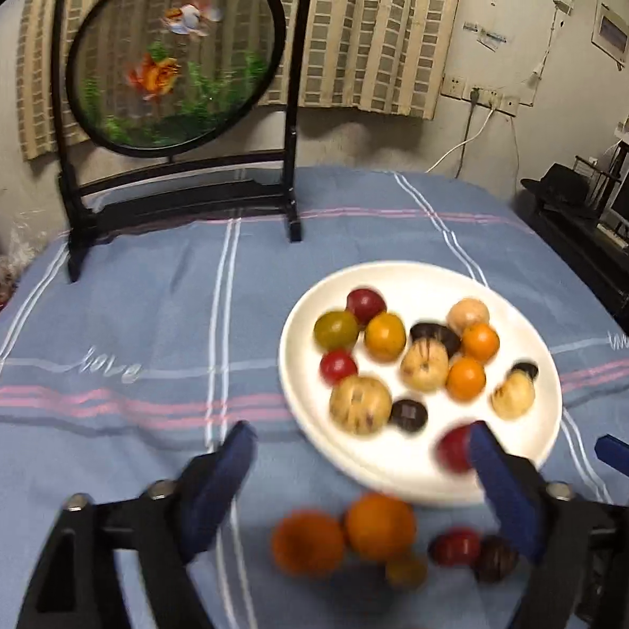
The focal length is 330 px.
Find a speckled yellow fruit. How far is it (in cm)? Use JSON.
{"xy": [360, 405], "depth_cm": 22.1}
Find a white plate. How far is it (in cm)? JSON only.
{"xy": [546, 367], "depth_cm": 28.3}
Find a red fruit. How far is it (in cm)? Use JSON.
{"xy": [453, 450], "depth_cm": 20.1}
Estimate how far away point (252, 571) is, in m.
0.161
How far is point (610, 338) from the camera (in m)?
0.356
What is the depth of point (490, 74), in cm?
82.5
